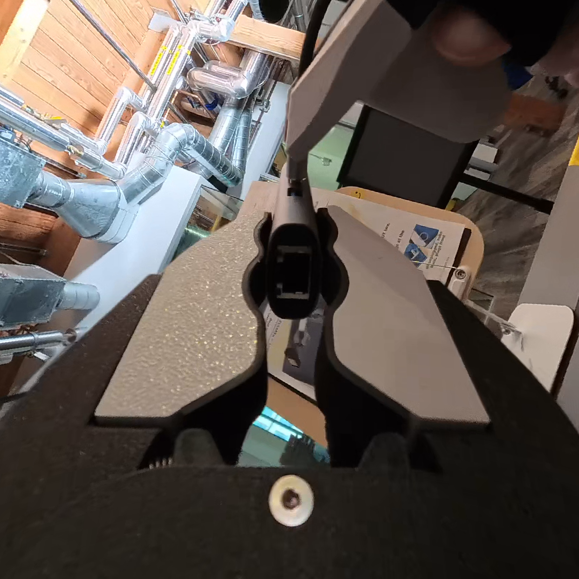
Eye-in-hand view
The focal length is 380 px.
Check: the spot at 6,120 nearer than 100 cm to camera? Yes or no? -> no
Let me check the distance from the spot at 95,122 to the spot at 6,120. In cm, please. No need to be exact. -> 143 cm
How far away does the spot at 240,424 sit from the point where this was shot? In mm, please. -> 79 mm
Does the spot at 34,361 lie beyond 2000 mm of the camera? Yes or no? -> yes
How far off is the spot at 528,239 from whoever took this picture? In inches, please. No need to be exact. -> 96 in
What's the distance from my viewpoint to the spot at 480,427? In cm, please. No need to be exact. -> 7 cm
